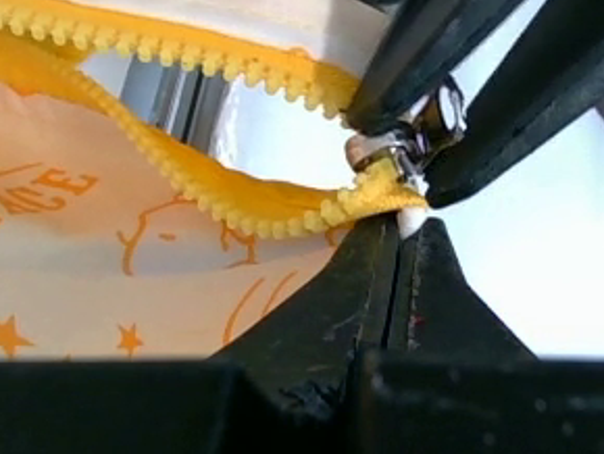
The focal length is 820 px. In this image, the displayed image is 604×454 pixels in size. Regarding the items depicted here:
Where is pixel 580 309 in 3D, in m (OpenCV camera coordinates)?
(0.232, 0.070, 0.668)

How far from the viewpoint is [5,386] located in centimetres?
3.7

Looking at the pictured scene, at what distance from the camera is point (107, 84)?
348 millimetres

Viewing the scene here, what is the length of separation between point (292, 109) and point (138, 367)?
1.255 feet

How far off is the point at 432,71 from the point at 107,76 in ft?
0.798

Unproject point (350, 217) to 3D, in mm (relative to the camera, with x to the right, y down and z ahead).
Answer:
(9, -2, 141)

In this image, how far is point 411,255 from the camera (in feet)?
0.380

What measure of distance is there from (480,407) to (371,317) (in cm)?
6.1

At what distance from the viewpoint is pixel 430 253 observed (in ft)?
0.382

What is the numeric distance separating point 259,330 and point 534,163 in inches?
22.13

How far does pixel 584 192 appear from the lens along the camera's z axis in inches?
26.94

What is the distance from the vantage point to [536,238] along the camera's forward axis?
61.4 cm

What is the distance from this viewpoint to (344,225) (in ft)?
0.489

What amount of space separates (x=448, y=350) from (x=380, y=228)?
50 millimetres

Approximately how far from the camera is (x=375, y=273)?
109 millimetres

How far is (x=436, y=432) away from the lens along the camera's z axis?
0.033 metres

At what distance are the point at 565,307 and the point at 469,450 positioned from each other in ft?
2.140

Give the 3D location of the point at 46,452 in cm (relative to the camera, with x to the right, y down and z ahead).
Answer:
(-1.0, 0.9, 3.5)
